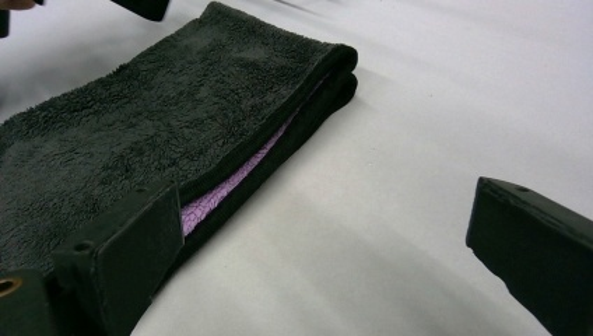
At which pixel can you see the towel, and how far away, in cm? If something is missing from the image, reply "N/A".
<161, 126>, 17.3 cm
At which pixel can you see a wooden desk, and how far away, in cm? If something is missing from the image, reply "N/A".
N/A
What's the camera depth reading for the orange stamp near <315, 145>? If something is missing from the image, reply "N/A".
N/A
Range to the spot at <164, 27>?
27.8 cm
More than 37 cm between the camera and the spot at <291, 137>? Yes or no?
No
